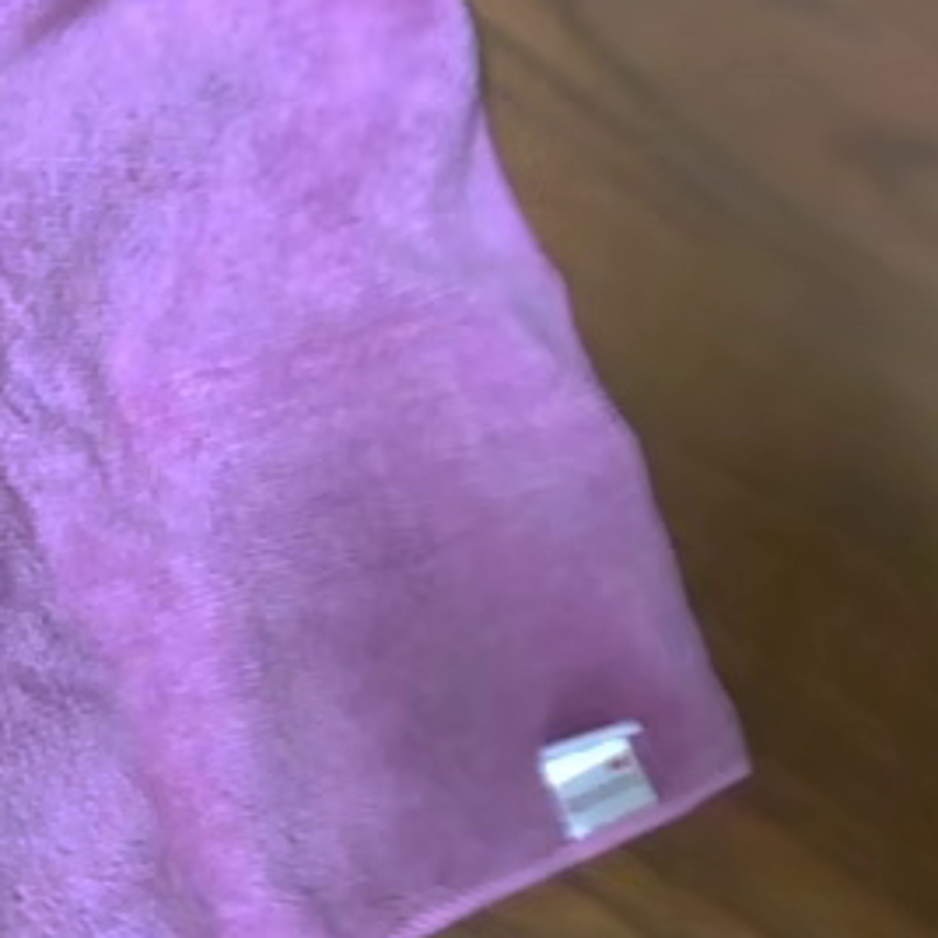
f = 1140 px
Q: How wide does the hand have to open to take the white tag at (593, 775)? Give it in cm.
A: 2 cm
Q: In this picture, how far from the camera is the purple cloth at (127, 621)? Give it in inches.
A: 10 in
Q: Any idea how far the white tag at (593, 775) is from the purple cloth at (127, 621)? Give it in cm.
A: 11 cm
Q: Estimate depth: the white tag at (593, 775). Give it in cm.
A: 27 cm
